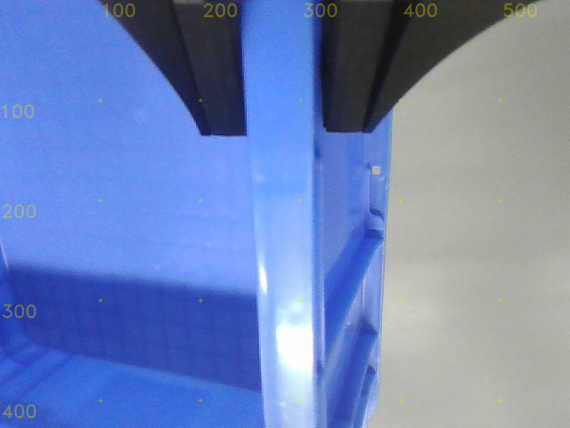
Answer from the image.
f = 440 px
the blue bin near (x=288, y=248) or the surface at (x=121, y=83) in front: the blue bin near (x=288, y=248)
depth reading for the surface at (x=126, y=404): 32 cm
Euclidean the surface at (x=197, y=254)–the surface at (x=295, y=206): 21 cm
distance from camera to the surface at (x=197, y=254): 31 cm
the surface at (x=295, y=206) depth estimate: 11 cm
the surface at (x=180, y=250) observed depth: 31 cm
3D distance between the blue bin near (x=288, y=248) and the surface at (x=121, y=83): 24 cm
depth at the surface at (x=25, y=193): 35 cm
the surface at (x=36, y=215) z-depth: 35 cm
